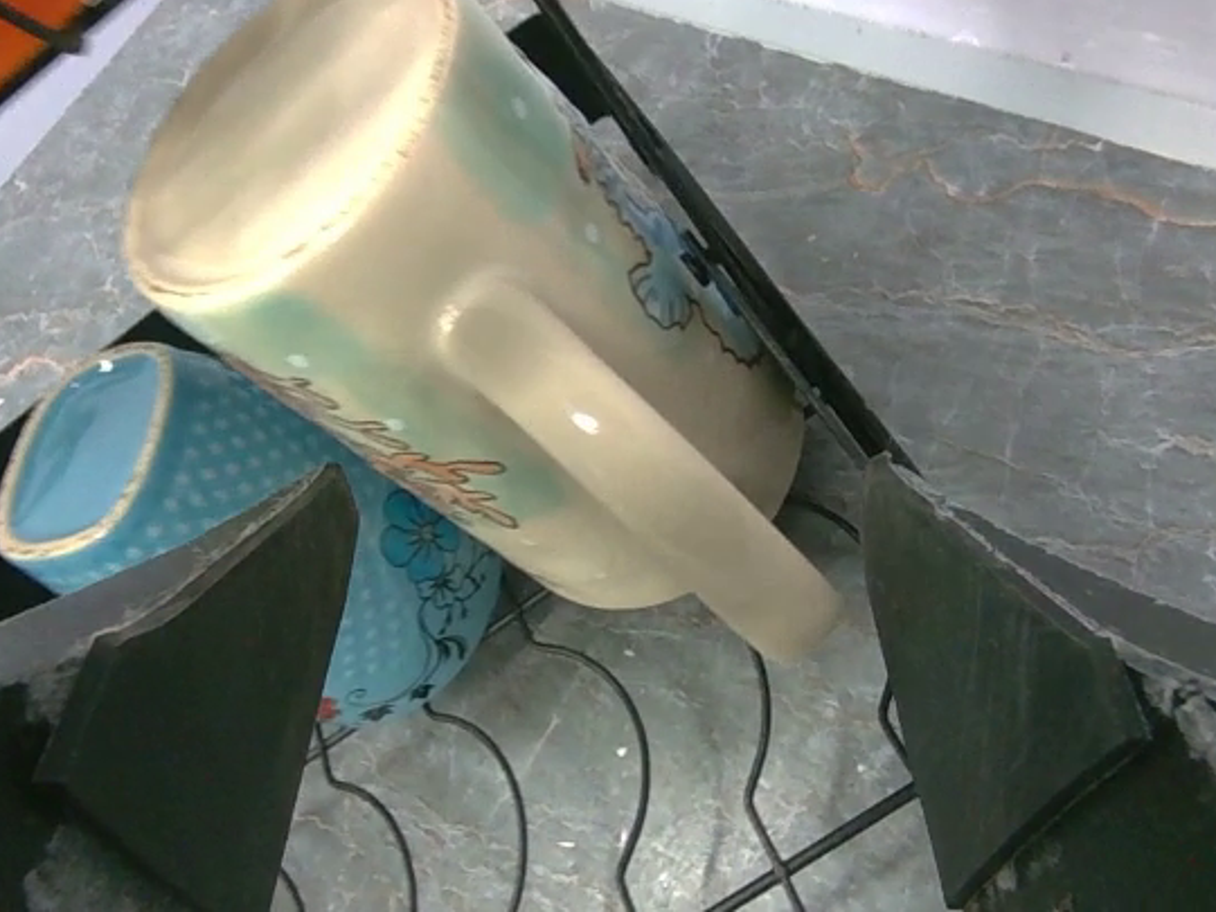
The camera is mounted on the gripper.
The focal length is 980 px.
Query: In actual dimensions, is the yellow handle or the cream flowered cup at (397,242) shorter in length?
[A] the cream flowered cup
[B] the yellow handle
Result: B
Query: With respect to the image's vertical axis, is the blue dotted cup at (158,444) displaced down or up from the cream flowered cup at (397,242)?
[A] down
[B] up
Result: A
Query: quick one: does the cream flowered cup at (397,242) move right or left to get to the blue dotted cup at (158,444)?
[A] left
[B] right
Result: A
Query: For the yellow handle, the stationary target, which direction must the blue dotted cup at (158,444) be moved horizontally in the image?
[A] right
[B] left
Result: A
